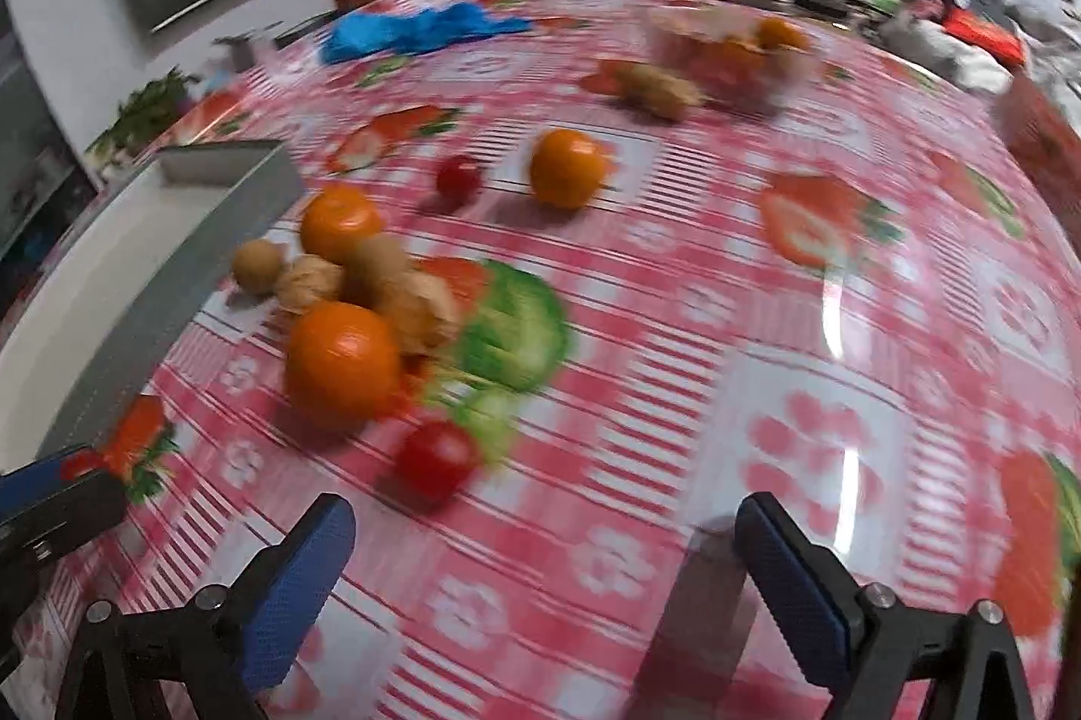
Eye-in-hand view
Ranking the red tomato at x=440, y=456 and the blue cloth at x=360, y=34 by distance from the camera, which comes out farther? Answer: the blue cloth
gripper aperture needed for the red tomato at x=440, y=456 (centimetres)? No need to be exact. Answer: ~2 cm
